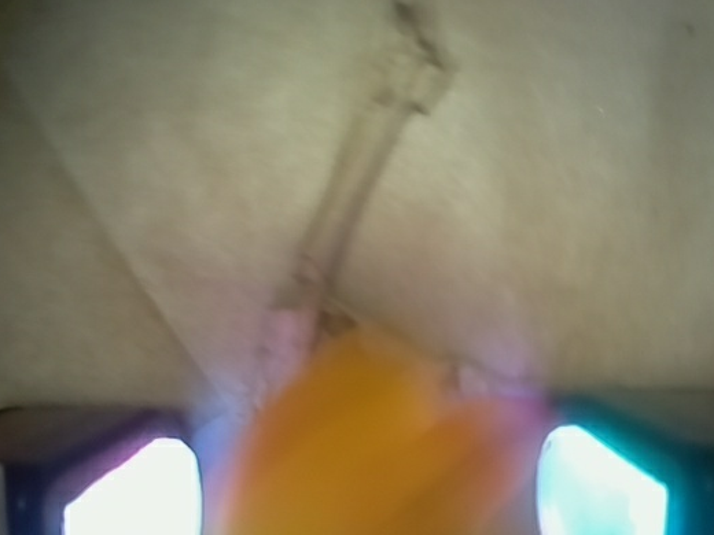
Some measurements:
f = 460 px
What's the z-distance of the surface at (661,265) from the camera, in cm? 7.1 cm.
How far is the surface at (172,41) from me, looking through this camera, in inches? 2.8 in.
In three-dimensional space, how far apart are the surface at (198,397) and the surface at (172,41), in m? 0.057 m.
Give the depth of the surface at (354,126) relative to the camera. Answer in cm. 7.2 cm.
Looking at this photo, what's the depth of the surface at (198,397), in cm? 7.2 cm.
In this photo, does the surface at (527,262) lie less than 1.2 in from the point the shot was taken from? No.
